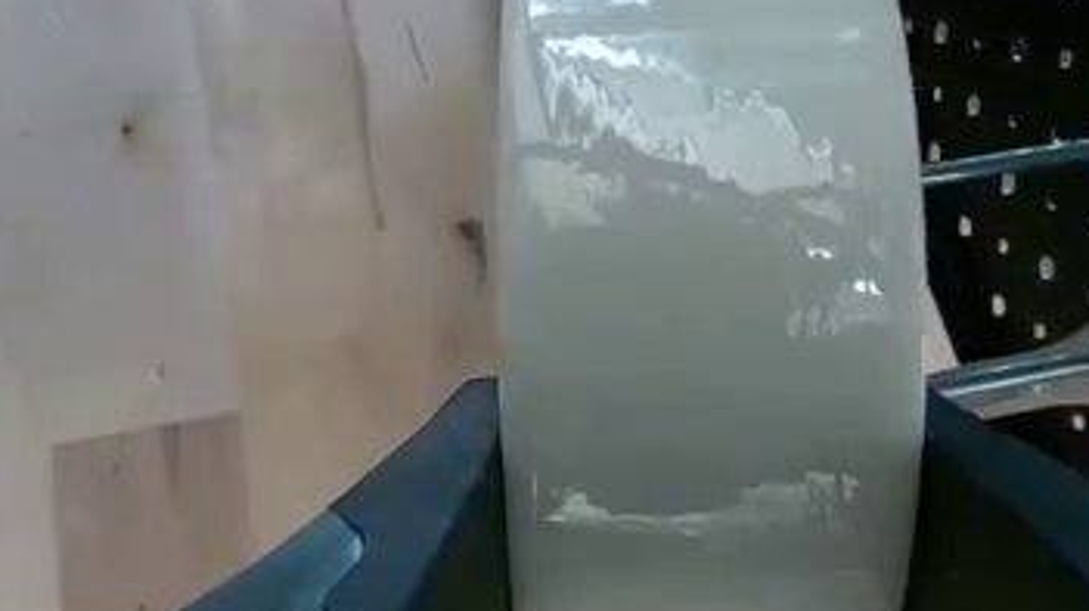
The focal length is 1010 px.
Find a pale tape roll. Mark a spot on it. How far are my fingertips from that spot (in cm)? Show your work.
Where the fingertips would meet: at (697, 424), depth ≈ 10.9 cm
Pale tape roll: at (712, 280), depth ≈ 8.4 cm
Ahead = object depth − fingertip depth = 8.4 − 10.9 = -2.5 cm
Right of the fingertips ≈ -0.1 cm
Down from the fingertips ≈ -1.6 cm
Distance = √(ahead² + right² + down²) = √((-2.5)² + (-0.1)² + (-1.6)²) = 3.0 cm
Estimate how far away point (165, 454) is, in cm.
25.2
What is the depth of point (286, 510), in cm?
25.3
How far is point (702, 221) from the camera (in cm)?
8.4
